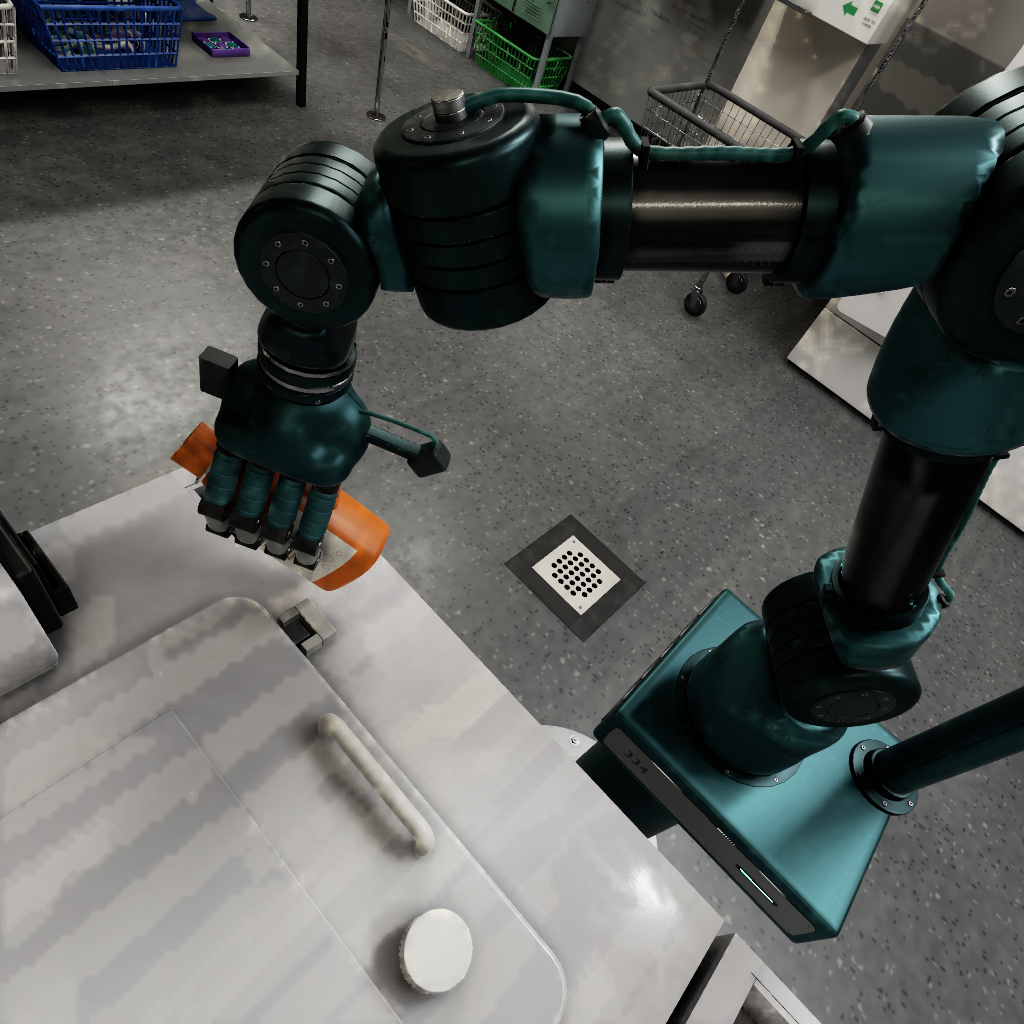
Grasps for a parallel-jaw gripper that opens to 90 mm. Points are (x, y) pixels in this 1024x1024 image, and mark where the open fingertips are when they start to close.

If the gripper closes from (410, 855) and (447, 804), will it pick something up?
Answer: No

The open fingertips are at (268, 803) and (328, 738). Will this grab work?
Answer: No

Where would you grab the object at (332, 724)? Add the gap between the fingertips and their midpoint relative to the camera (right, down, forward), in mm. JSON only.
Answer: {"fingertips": [[355, 800], [391, 769]], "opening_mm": 35, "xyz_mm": [-109, 215, 509]}

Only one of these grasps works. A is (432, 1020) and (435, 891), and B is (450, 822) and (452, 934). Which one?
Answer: A

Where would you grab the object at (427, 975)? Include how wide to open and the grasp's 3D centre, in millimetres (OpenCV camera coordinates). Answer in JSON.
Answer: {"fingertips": [[416, 899], [450, 1008]], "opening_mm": 69, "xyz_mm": [-56, 309, 455]}

